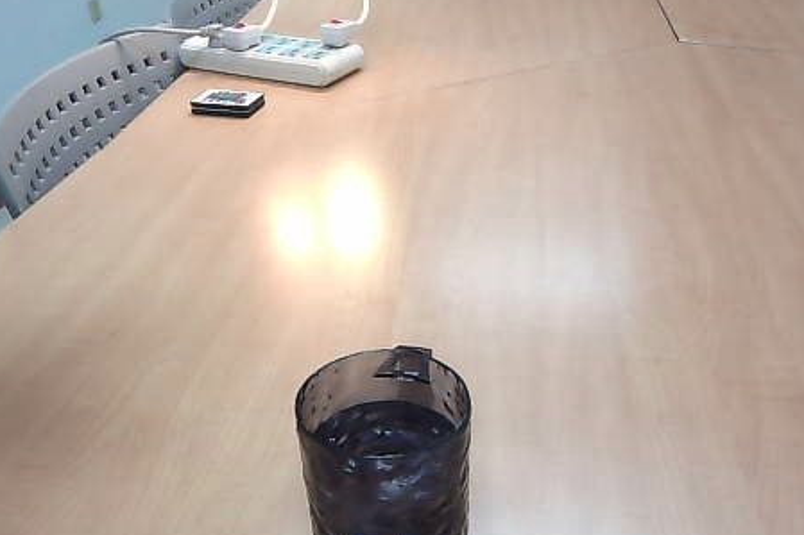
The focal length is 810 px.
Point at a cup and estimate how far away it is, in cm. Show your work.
Pixel: (385, 478)
Edges: (305, 482), (468, 482)
Apparent span = 468 − 305 = 163 px
True span ≈ 7.1 cm
Depth = focal length × true span / apparent span = 810 × 7.1 / 163 = 35.3 cm
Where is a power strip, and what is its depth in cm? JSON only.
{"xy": [273, 56], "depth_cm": 112.6}
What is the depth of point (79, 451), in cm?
49.4
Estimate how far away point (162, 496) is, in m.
0.455
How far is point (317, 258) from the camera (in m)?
0.680
